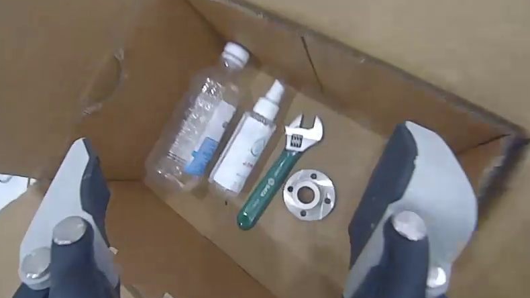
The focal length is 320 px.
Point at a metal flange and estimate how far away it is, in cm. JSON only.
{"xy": [309, 192], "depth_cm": 35.2}
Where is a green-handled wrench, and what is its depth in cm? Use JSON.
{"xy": [278, 170], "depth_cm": 36.2}
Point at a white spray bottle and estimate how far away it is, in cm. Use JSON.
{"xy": [248, 142], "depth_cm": 35.2}
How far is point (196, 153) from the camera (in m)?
0.361
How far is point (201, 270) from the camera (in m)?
0.323
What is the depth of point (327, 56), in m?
0.227
